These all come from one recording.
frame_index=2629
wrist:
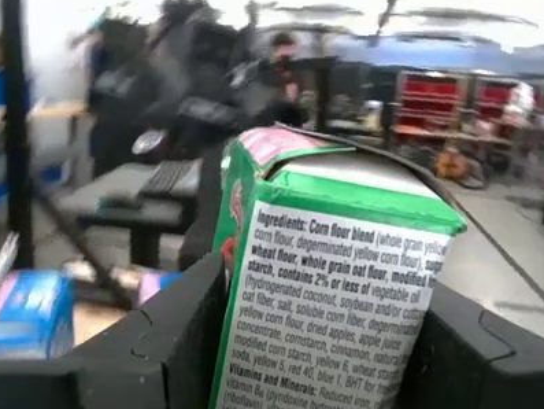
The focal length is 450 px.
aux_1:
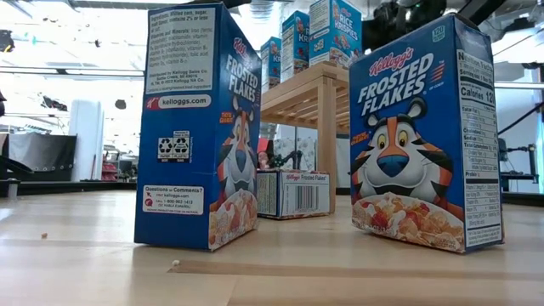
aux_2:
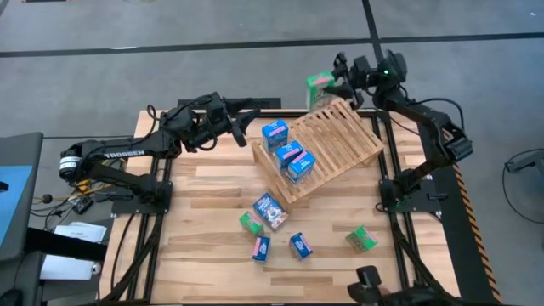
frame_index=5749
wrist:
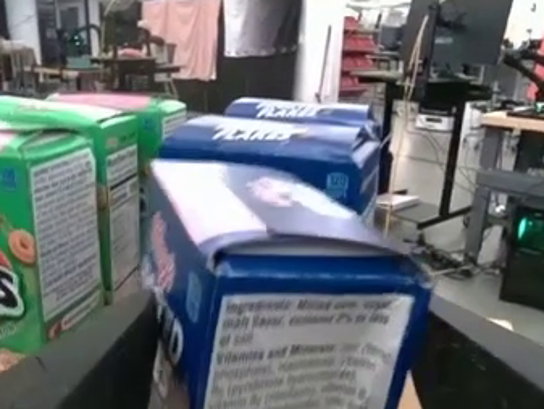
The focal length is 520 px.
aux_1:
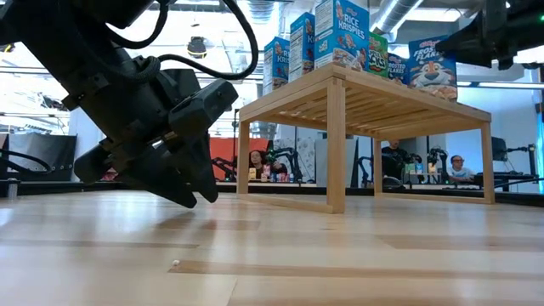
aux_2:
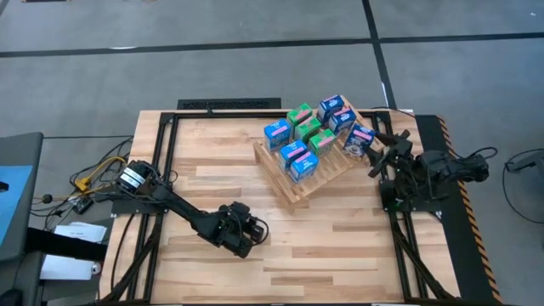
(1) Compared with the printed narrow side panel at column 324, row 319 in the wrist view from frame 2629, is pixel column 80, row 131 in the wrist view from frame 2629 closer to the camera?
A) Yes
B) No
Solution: B) No
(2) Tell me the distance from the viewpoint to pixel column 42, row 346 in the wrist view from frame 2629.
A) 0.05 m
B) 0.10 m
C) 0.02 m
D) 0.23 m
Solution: D) 0.23 m
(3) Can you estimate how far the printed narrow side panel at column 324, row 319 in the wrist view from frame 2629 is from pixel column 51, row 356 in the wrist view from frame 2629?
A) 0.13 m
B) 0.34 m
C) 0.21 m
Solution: C) 0.21 m
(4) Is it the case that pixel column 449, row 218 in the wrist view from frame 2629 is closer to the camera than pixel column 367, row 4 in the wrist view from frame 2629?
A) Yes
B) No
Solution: A) Yes
